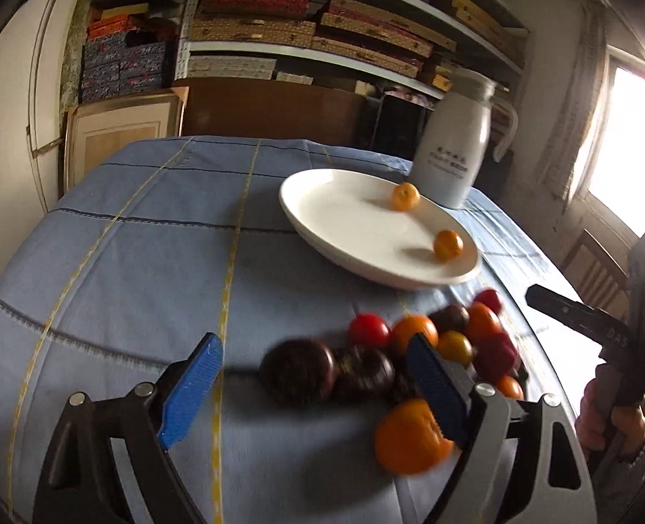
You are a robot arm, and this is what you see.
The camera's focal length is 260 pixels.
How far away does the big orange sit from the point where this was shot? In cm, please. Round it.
Depth: 11 cm.
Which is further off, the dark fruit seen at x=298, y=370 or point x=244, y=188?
Point x=244, y=188 sits farther back.
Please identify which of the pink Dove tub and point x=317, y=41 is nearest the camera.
This image doesn't seem to have a pink Dove tub in it.
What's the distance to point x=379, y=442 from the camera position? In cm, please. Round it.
Depth: 12 cm.
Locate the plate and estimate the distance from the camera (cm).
x=339, y=224, 31 cm
